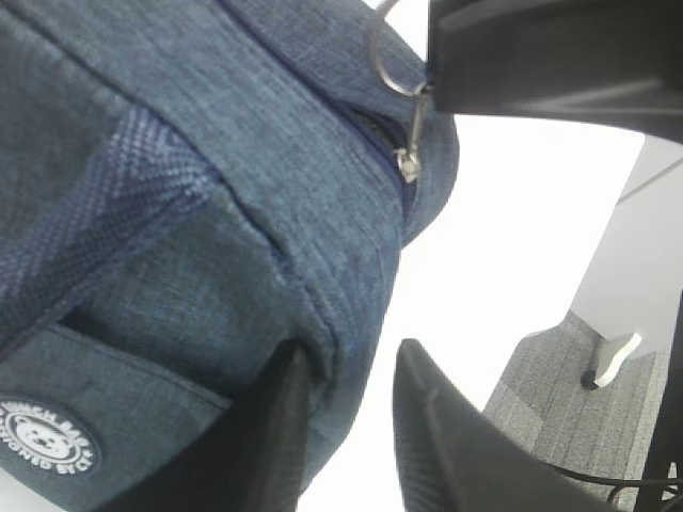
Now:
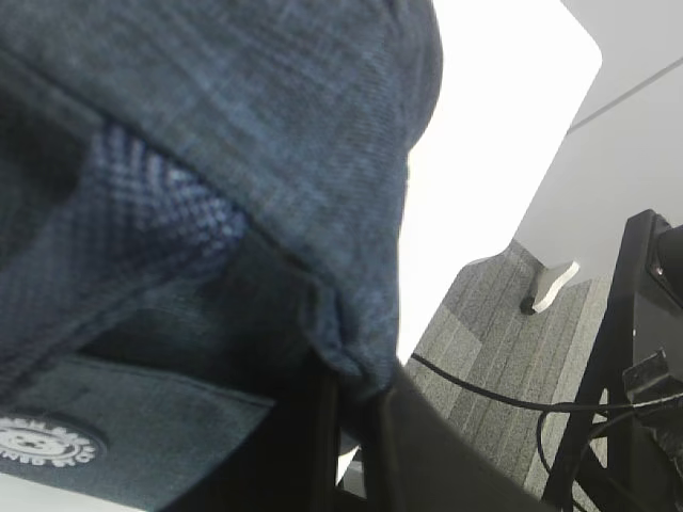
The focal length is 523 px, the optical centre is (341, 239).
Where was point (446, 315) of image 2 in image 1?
[504, 390]
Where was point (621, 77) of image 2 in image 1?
[667, 149]
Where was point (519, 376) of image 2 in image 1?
[585, 456]
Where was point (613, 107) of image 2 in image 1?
[661, 177]
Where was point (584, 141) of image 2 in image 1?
[635, 211]
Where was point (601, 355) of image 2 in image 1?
[666, 429]
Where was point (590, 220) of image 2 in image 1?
[649, 290]
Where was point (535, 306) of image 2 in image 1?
[597, 380]
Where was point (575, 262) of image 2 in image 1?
[637, 334]
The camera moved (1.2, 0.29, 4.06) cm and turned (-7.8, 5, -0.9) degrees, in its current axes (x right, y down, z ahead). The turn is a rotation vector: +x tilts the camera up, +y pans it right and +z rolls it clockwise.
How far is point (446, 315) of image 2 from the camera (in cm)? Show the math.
Match in image 1: (504, 390)
Lens distortion: small
Without the rotation = (504, 390) rotated by (7.8, -5, 0.9) degrees = (449, 315)
Parallax in x = 449 − 446 = 3 px, too small to triangulate
Depth by eye ≈ 137.0 cm
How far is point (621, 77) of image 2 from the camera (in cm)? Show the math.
Match in image 1: (667, 149)
Lens distortion: small
Without the rotation = (667, 149) rotated by (7.8, -5, 0.9) degrees = (618, 85)
Parallax in y = 85 − 77 = 8 px, too small to triangulate
Depth by eye ≈ 115.0 cm
